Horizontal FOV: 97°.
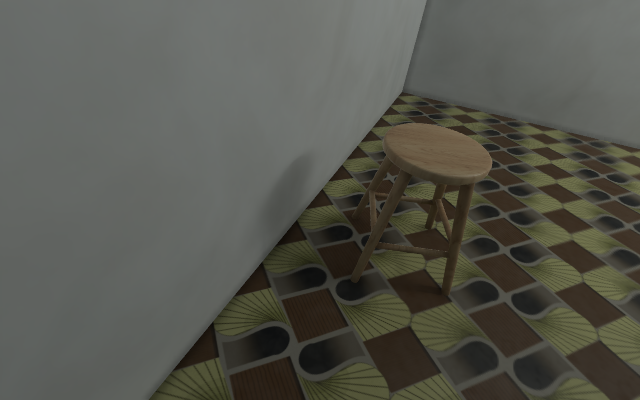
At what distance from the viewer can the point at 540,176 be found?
5.206 ft

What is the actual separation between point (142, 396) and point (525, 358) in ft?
3.270

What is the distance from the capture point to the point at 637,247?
47.62 inches

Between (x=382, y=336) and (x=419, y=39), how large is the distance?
2.217 m

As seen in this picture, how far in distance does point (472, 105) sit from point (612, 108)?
2.790 feet

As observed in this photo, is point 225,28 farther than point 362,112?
No

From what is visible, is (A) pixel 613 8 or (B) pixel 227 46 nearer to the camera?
(B) pixel 227 46

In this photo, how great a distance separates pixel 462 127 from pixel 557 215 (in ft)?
2.946

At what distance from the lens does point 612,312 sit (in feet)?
3.125

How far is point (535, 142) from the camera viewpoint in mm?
1922

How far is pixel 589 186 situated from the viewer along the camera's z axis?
1.552 meters

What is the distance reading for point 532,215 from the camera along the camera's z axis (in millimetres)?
1313

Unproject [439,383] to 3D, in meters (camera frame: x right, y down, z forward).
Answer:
(0.311, 0.478, 0.741)

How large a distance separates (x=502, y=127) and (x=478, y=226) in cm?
124.1

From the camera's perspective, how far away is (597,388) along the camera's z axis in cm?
76.6

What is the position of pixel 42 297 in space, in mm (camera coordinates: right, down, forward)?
(-361, 127, 370)

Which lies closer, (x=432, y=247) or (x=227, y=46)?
(x=227, y=46)

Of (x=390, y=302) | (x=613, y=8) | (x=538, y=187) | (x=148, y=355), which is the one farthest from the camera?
(x=613, y=8)

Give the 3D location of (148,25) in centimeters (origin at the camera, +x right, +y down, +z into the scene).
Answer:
(-22.4, -22.8, 37.3)

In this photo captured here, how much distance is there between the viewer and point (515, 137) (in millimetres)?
1955

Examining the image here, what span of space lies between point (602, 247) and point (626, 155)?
121.2cm

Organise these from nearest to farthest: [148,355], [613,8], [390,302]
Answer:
[148,355], [390,302], [613,8]

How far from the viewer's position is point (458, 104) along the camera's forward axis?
233.1cm
